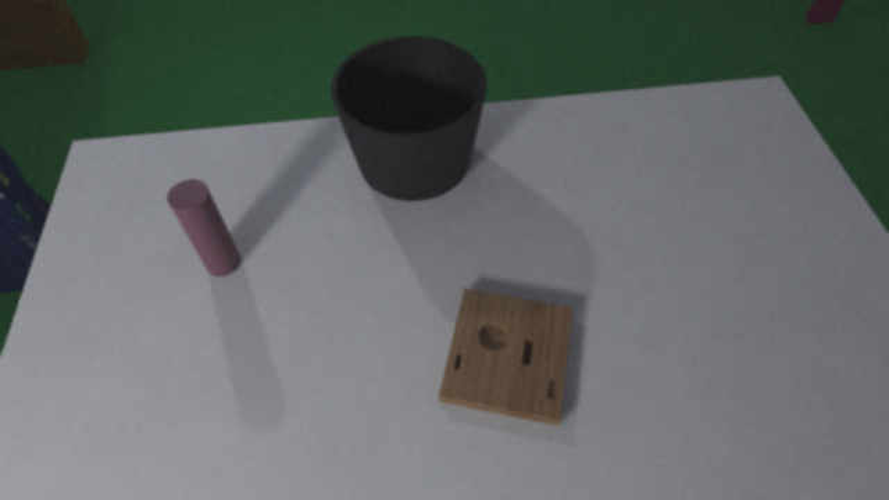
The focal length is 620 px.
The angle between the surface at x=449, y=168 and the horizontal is 81°.
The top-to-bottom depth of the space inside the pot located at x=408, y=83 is 8.6cm.
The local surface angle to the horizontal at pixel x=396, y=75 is 82°.
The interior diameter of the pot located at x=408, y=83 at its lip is 12.1cm.
